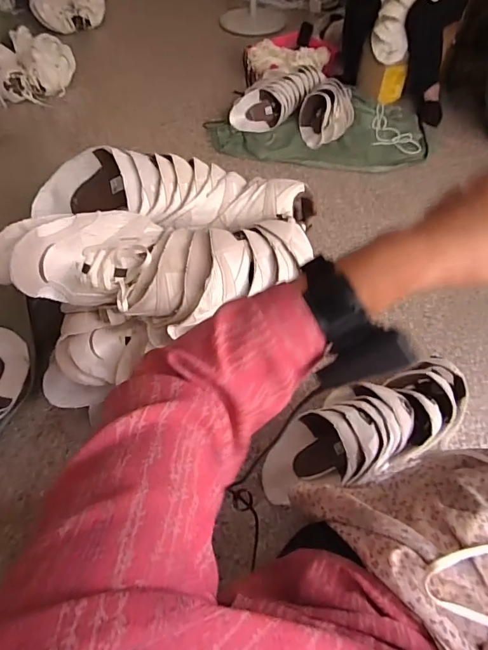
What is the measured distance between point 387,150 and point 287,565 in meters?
1.671

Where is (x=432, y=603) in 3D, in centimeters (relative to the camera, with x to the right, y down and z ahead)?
(18.1, 26.7, 40.1)

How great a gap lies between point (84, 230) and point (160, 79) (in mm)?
1655

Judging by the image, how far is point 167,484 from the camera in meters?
0.221

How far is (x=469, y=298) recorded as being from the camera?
118.6 centimetres

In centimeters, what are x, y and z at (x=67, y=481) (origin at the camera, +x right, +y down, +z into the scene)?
(-9.3, 8.3, 22.1)

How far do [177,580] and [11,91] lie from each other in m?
2.146

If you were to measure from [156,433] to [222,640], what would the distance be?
108 millimetres

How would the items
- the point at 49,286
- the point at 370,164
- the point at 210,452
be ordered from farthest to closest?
the point at 370,164 > the point at 49,286 > the point at 210,452

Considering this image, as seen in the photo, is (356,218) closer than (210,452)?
No

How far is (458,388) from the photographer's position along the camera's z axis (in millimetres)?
941

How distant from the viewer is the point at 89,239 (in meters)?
0.602

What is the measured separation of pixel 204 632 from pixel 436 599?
1.155 feet

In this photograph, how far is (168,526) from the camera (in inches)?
8.00

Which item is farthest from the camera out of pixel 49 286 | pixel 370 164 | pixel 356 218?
pixel 370 164

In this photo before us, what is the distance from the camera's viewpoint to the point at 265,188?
74.4 cm

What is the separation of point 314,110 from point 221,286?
138.0 centimetres

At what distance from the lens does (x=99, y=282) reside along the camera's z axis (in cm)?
61.7

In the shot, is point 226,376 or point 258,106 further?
point 258,106

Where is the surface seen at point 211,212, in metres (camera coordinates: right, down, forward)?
(-0.057, -0.198, 0.738)

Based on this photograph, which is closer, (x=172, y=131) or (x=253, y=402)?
(x=253, y=402)

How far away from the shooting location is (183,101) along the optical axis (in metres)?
1.819

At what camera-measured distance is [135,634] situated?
0.488ft
